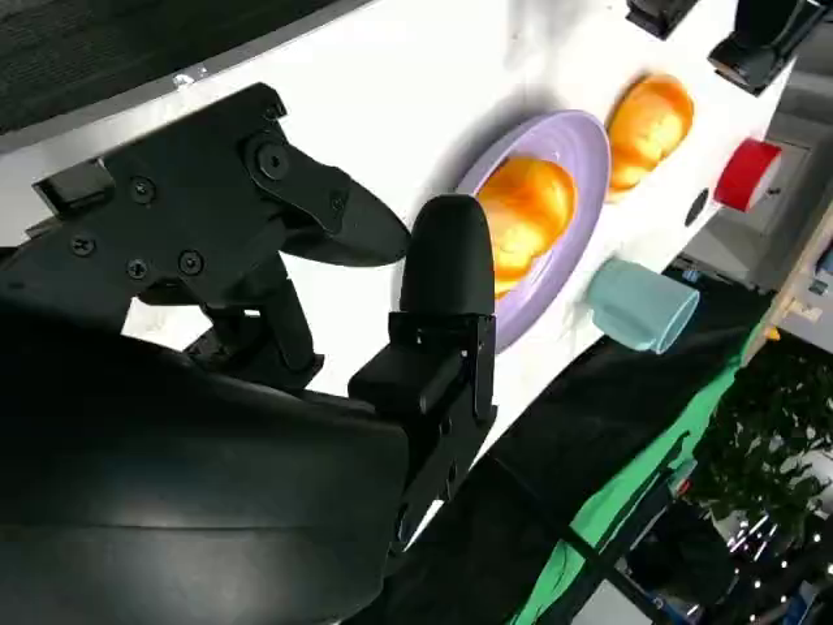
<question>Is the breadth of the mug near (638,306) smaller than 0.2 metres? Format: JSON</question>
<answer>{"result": true}</answer>
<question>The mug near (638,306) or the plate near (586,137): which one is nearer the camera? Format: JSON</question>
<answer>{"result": "plate"}</answer>
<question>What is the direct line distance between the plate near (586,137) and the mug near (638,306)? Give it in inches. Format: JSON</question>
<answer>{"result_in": 9.2}</answer>
